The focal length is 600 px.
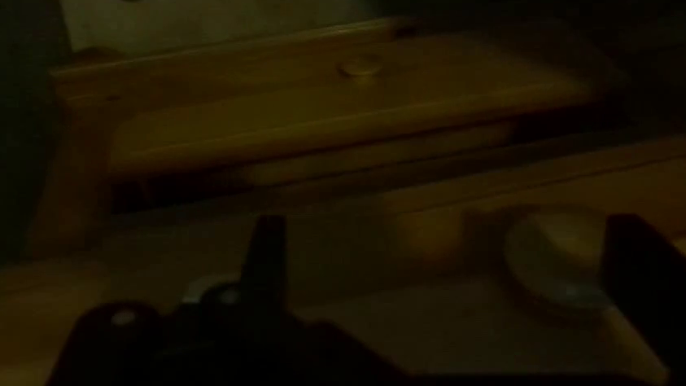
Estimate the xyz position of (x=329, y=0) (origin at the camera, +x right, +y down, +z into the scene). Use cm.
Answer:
(-1.9, -27.0, 82.0)

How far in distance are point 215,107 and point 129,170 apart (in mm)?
109

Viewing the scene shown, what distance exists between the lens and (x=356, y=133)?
58.1cm

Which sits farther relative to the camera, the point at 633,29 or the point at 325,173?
the point at 633,29

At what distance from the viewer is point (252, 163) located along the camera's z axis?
588 millimetres

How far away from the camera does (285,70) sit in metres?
0.666

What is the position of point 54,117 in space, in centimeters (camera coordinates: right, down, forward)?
(-40.6, -10.6, 83.0)

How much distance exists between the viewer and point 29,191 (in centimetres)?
89.1

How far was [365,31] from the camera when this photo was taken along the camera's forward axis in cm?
77.4

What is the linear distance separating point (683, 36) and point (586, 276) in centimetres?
70.0

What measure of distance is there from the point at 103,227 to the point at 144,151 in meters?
0.080

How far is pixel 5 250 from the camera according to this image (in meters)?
0.950

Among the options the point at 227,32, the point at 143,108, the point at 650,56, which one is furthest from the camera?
the point at 227,32

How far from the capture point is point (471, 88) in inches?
23.87

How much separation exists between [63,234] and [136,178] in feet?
0.265

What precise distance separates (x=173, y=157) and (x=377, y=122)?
199 mm

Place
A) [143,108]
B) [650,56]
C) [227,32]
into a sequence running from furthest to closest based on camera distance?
[227,32], [650,56], [143,108]

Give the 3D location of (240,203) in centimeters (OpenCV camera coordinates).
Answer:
(-9.5, 0.9, 55.4)

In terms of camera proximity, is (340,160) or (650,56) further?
(650,56)

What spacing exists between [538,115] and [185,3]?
48.1 centimetres

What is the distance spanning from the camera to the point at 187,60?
0.721 meters

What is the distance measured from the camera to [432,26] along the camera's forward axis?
797mm

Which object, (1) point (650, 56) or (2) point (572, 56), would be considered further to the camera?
(1) point (650, 56)
